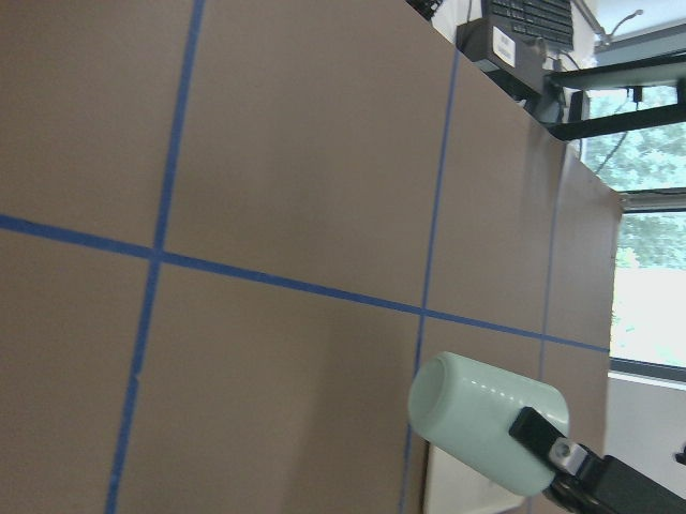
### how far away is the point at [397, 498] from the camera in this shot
Around 67.6cm.

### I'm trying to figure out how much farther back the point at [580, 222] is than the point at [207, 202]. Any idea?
Around 62.4cm.

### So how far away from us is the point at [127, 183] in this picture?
Around 41.7cm.

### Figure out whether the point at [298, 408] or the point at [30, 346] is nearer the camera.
The point at [30, 346].

